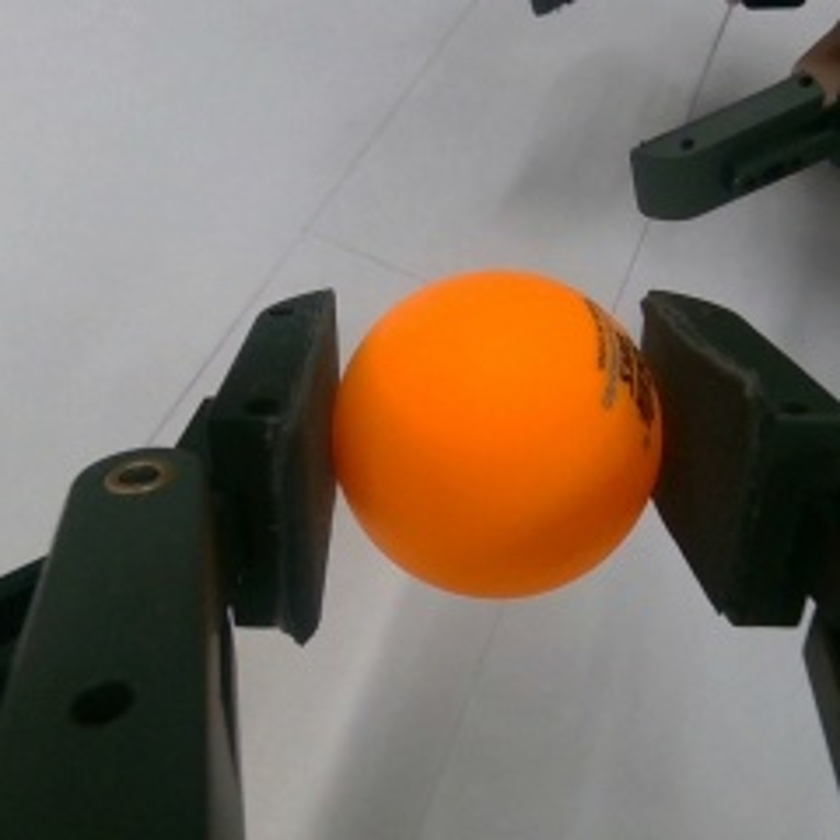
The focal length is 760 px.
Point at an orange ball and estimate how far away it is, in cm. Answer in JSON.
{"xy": [498, 418], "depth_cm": 7.3}
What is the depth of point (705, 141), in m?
0.167
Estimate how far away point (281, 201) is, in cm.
22.9
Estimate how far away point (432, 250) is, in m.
0.229
